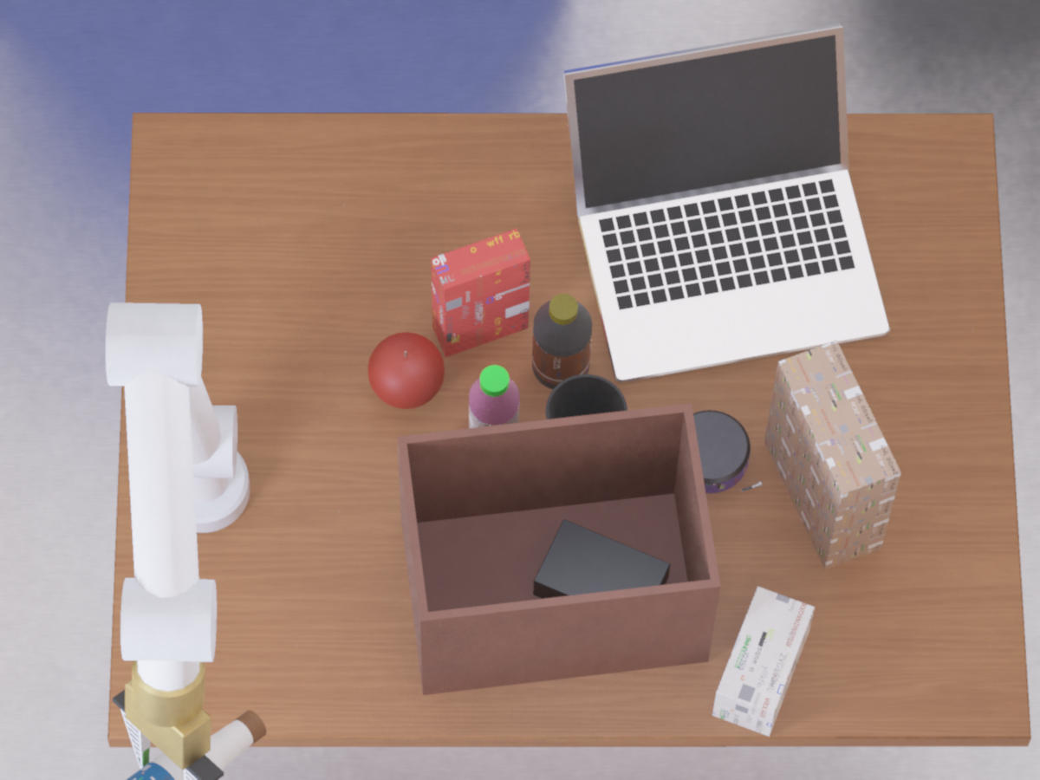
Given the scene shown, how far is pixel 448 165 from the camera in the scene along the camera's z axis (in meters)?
4.305

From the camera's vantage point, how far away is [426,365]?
13.552ft

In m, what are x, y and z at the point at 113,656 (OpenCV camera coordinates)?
(-0.424, 0.278, 4.069)

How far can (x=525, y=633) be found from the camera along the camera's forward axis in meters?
3.926

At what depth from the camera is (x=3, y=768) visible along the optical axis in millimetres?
4978

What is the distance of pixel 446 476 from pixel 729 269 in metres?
0.435

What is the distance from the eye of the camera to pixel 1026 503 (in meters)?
5.141

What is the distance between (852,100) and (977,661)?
1472mm

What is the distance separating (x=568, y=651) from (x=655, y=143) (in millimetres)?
593

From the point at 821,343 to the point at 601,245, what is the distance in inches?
10.38

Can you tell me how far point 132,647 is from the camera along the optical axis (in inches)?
138.57

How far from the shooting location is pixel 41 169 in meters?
5.324

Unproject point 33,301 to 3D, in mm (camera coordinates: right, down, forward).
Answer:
(-654, -119, 5244)

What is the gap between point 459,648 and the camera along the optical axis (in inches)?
155.13

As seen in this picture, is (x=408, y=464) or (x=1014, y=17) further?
(x=1014, y=17)

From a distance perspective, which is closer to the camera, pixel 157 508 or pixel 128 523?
pixel 157 508

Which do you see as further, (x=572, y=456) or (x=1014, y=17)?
(x=1014, y=17)

